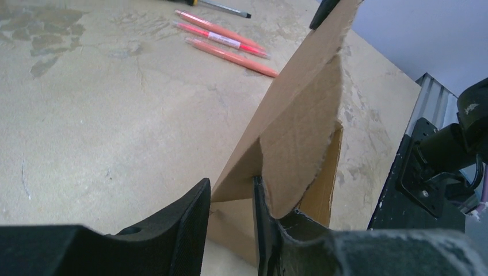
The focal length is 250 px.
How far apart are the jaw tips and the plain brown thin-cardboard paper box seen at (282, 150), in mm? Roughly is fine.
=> 69
